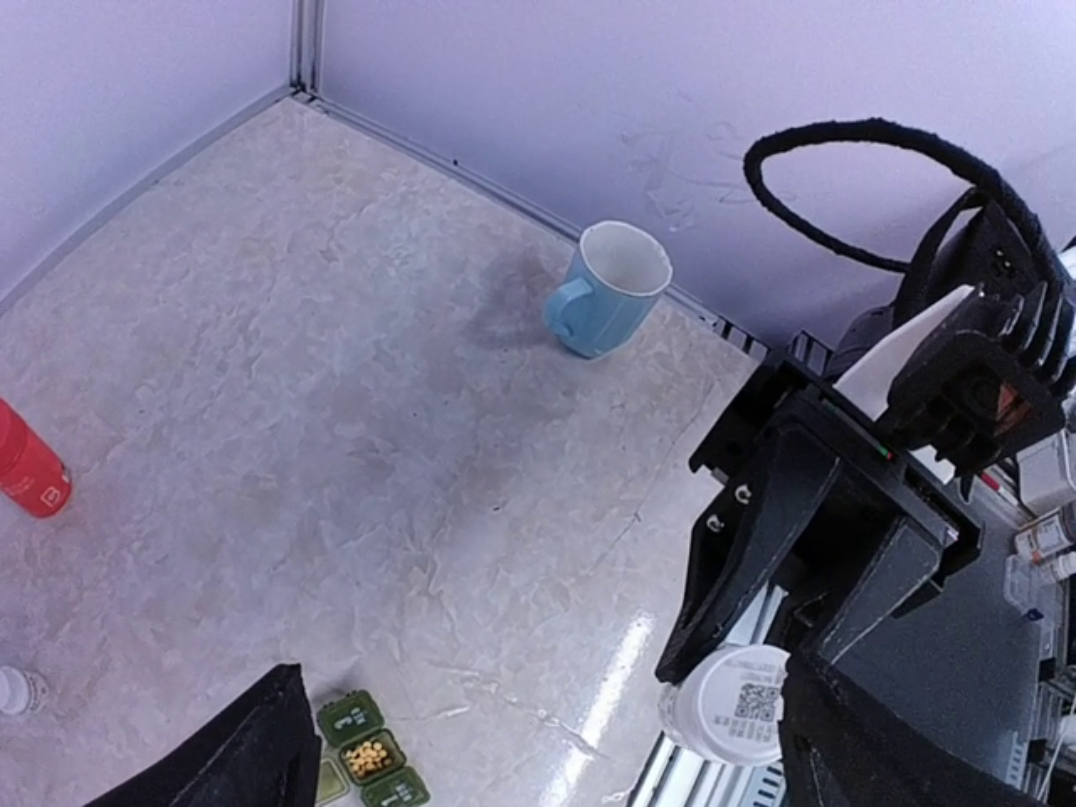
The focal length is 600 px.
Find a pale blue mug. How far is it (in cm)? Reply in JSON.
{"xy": [626, 298], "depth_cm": 46.3}
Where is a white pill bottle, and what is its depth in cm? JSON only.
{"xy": [727, 706], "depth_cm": 11.0}
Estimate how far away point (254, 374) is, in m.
0.461
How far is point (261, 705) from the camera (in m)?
0.077
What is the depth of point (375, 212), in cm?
58.2
